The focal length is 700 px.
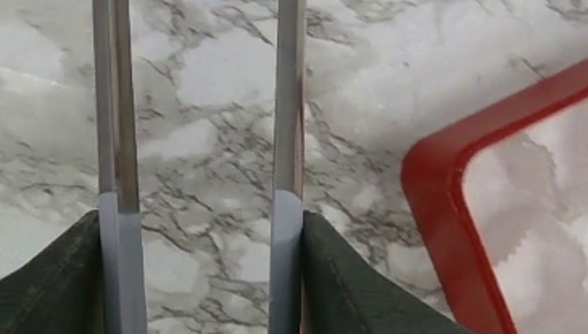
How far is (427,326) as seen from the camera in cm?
8.8

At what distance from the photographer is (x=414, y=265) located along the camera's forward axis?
1.271ft

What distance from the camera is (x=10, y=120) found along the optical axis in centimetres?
32.3

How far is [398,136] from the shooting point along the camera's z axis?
1.245 ft

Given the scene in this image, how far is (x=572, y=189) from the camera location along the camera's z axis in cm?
38.7

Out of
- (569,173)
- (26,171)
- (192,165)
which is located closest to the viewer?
(26,171)

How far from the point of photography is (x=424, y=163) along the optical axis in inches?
14.04

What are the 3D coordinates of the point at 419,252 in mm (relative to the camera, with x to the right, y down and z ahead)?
(67, 46, 388)

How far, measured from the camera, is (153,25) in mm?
339

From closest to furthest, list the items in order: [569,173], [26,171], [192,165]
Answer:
[26,171], [192,165], [569,173]

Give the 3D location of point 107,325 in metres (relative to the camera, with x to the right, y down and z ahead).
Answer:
(-0.034, 0.028, 0.124)

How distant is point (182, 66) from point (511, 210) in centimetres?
18.6

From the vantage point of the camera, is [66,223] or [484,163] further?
[484,163]

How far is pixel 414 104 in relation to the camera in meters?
0.381

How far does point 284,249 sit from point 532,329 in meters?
0.302

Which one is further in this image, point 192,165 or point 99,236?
point 192,165

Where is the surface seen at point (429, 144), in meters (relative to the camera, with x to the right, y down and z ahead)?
(0.069, -0.012, 0.368)

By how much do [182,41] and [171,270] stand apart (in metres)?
0.115

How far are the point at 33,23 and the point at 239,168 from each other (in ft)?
0.405

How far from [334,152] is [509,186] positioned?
0.303 ft

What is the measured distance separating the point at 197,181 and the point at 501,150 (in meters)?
0.157

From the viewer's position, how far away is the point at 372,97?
1.226 ft

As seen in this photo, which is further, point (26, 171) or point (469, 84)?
point (469, 84)
